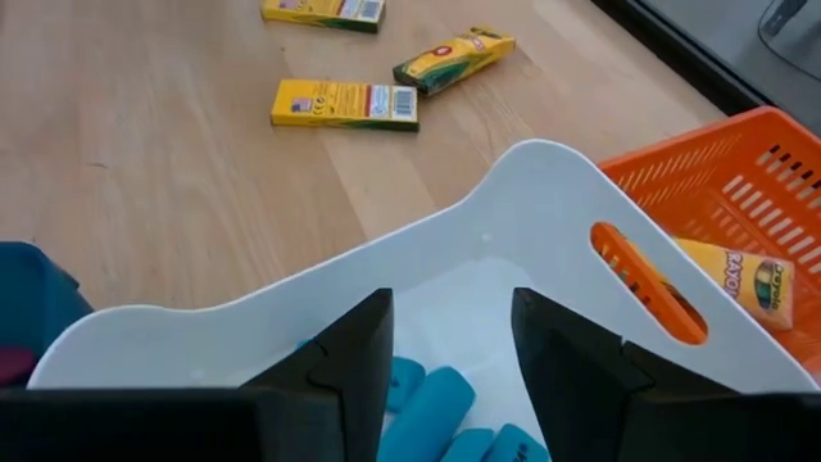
1. Picture-wise, does getting the orange basket at (725, 181) to the blue eraser at (420, 431) require moving it down or up?
A: up
B: down
B
2. Does a leftward translation of the gripper move it toward the white tray at (506, 241)?
A: Yes
B: No
B
3. The blue eraser at (420, 431) is the target. Does the orange basket at (725, 181) need to go farther from the camera or closer to it to reach it? Pick one.
A: closer
B: farther
A
4. Relative position in the image: is the orange basket at (725, 181) right or left of the white tray at (506, 241)?
A: right
B: left
A
5. If the robot picked up the blue eraser at (420, 431), which horizontal direction would it need to carry it to reach the orange basket at (725, 181)?
A: right
B: left
A
